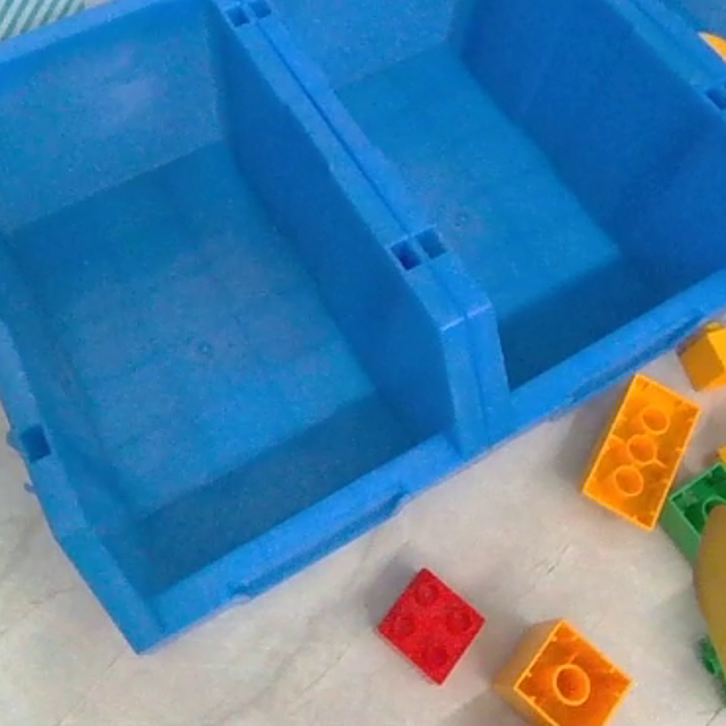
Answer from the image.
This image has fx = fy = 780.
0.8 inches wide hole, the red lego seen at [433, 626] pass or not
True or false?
False
